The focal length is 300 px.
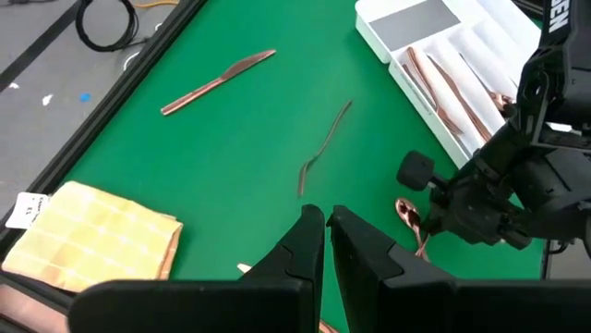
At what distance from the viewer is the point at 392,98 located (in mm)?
544

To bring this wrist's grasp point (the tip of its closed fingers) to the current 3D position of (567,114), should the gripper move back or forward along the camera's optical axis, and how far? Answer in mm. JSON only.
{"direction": "forward", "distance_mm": 156}

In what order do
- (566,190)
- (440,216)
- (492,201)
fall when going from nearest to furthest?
(566,190)
(492,201)
(440,216)

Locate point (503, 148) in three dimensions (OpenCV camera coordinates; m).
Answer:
(0.218, -0.022, 0.315)

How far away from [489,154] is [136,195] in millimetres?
474

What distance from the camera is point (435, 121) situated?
49.4cm

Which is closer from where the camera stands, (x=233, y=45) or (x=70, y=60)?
(x=233, y=45)

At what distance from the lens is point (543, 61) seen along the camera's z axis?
282 millimetres

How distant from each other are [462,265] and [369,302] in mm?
465

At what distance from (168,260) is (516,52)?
704 millimetres

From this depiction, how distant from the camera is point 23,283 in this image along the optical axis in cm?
37.8

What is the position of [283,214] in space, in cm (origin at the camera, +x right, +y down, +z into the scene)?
(-2.3, 6.8, 45.5)

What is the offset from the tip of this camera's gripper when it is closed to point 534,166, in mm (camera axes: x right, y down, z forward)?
(220, -21, 179)

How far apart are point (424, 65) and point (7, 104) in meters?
1.775

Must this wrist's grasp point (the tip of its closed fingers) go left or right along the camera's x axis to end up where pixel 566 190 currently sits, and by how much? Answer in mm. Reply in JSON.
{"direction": "right", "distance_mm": 231}

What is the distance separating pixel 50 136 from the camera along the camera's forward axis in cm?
133.1

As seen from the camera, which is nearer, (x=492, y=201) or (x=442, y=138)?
(x=492, y=201)

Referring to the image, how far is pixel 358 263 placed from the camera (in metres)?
0.073

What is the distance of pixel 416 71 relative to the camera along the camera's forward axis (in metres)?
0.542

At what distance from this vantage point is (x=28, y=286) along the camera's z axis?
1.240ft

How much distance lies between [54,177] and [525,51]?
0.840m

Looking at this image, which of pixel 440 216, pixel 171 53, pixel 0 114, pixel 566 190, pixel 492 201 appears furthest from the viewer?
pixel 0 114

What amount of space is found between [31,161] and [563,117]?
68.18 inches

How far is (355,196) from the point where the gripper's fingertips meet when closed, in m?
0.374

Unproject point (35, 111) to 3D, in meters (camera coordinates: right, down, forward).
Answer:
(-1.211, -0.267, 1.363)

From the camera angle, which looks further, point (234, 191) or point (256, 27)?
point (256, 27)

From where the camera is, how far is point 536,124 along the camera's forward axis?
0.273 metres
